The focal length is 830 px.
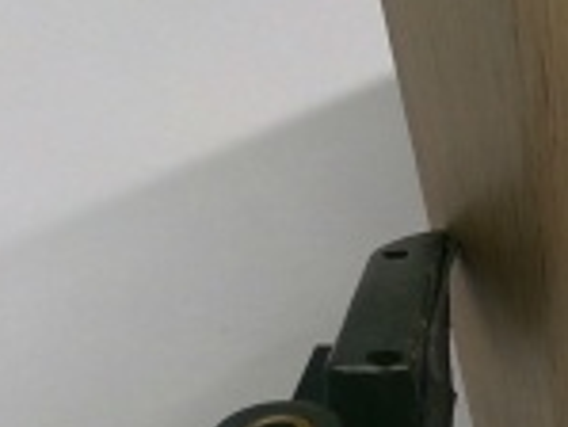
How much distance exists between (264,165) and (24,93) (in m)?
0.055

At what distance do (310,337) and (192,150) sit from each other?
0.169 ft

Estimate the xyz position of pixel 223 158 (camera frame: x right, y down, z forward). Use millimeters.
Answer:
(-12, -12, 187)

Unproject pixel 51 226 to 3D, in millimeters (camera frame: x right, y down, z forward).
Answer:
(-44, 3, 178)

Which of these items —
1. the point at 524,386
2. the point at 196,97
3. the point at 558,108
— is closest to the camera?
the point at 558,108

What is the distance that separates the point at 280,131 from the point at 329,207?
2.3 cm

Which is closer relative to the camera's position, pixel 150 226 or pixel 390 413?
pixel 390 413

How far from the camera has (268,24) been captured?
0.686ft

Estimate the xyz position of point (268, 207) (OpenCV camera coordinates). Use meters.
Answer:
(-0.002, -0.001, 0.179)

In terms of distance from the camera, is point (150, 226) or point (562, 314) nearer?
point (562, 314)

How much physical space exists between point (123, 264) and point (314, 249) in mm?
37

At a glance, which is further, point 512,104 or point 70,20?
point 70,20

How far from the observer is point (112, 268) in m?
0.172

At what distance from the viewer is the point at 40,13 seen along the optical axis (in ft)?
0.697

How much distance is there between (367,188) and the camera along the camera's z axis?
18.0 centimetres

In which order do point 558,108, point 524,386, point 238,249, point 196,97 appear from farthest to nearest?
point 196,97 → point 238,249 → point 524,386 → point 558,108

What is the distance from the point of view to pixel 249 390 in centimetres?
15.6

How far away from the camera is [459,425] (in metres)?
0.146

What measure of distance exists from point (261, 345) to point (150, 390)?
21 millimetres

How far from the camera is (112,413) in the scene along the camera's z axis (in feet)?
0.511

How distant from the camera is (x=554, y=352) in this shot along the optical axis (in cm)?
8.4

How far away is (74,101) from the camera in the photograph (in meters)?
0.197

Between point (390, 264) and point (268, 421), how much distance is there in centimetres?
2.8
